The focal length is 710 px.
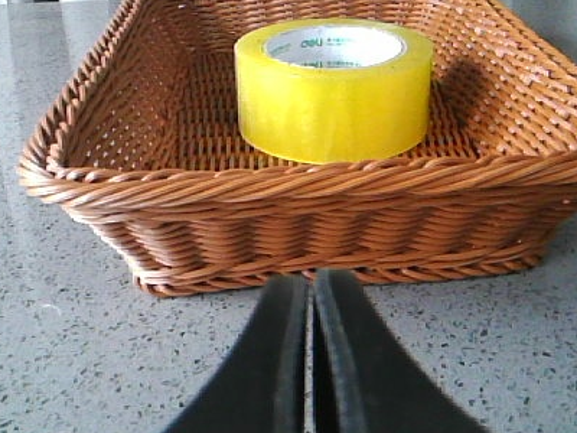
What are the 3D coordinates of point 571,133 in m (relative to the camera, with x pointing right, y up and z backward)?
(0.126, 0.037, -0.308)

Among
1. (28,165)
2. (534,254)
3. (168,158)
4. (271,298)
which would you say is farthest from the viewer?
(168,158)

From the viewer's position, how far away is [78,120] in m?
0.306

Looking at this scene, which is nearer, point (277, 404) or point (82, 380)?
point (277, 404)

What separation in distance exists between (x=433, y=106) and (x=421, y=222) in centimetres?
18.4

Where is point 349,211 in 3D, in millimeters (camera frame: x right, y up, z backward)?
(22, 2, -257)

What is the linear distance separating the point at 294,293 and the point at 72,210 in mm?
171

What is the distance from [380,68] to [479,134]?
79 mm

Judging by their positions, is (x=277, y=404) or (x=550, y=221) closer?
(x=277, y=404)

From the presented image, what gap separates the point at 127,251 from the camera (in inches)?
11.25

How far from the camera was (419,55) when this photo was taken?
368mm

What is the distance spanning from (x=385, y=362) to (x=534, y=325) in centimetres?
21.2

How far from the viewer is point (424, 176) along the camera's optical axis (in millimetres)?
245

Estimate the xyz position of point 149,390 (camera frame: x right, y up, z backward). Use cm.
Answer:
(-4.8, -6.0, -25.8)

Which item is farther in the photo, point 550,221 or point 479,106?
point 479,106

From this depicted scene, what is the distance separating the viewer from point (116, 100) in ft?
1.169

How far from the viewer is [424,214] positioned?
0.877 ft

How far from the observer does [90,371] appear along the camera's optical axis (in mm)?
268

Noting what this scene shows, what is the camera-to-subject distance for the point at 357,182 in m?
0.245

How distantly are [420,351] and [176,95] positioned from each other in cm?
25.1

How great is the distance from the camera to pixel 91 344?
281 mm

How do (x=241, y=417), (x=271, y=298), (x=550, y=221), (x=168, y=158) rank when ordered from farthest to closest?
(x=168, y=158), (x=550, y=221), (x=271, y=298), (x=241, y=417)

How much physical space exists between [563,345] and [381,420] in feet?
0.711
